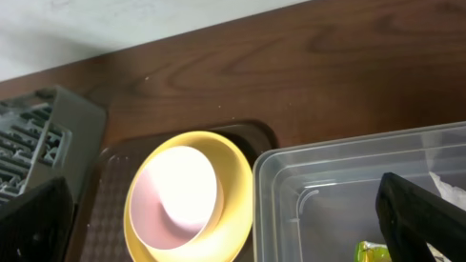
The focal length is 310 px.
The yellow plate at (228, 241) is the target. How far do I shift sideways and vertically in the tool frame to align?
Right 10 mm; down 224 mm.
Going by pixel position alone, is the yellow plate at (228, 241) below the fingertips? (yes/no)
Yes.
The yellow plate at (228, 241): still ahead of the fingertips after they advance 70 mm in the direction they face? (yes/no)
Yes.
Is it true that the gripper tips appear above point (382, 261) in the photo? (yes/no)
Yes.
